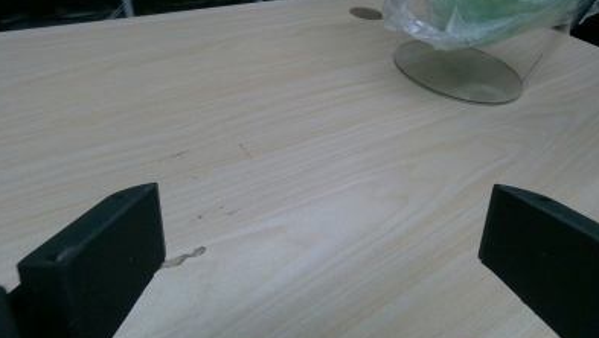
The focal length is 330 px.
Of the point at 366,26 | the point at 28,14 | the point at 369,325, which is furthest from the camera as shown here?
the point at 28,14

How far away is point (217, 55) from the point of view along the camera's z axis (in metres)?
0.345

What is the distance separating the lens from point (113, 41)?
345 millimetres

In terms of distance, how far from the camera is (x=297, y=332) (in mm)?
158

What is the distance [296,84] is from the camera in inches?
12.52

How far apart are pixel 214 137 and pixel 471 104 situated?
0.812ft

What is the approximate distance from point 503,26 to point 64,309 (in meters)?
0.335

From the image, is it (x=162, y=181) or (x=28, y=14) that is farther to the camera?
(x=28, y=14)

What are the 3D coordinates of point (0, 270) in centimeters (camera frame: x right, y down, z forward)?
(-15.2, 5.2, 16.3)

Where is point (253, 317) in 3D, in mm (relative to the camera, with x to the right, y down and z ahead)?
(-22, 73, 161)

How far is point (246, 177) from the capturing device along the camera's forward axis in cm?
22.6

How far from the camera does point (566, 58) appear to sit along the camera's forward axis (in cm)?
42.8

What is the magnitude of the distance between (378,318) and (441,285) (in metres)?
0.044

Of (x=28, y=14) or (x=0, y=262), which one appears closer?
(x=0, y=262)

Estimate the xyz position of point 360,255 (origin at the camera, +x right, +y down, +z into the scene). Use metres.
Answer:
(0.035, 0.050, 0.192)

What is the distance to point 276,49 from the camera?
0.368m

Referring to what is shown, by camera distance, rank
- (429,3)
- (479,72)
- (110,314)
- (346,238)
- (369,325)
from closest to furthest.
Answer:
(110,314) < (369,325) < (346,238) < (429,3) < (479,72)

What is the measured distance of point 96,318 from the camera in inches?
2.38

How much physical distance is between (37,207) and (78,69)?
0.544 feet

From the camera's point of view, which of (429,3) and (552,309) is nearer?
(552,309)

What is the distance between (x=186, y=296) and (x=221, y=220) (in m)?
0.049

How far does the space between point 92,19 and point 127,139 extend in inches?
85.15

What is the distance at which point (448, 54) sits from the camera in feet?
1.290
